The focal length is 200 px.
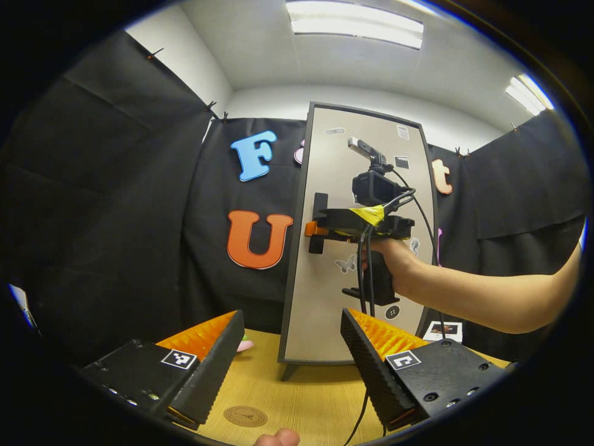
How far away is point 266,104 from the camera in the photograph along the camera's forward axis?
1475 mm

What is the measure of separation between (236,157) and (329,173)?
2.373 feet

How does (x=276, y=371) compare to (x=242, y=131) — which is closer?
(x=276, y=371)

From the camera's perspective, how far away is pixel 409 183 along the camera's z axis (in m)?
0.47

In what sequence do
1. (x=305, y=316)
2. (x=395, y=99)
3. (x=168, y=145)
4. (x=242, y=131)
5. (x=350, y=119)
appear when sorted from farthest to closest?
(x=395, y=99)
(x=242, y=131)
(x=168, y=145)
(x=350, y=119)
(x=305, y=316)

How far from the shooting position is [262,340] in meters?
0.68

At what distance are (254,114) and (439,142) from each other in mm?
1579

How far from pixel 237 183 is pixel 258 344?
0.85 meters

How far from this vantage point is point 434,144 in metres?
1.09

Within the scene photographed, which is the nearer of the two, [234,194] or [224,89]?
[234,194]

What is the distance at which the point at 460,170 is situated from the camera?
36.49 inches

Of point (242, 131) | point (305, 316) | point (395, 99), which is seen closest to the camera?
point (305, 316)

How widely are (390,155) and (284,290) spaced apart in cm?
71.5

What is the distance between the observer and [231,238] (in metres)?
0.89

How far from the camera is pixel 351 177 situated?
467 mm

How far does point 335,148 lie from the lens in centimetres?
48.2

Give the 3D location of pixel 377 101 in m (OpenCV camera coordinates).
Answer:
(0.729, -1.271, 1.388)

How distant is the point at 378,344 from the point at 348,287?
353 millimetres

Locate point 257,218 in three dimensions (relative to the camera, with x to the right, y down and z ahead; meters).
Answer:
(-0.186, -0.025, 0.907)

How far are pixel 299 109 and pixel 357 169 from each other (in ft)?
4.42

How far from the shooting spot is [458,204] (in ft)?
2.96

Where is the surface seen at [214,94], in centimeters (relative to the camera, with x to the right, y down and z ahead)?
(-74.1, -130.2, 130.2)
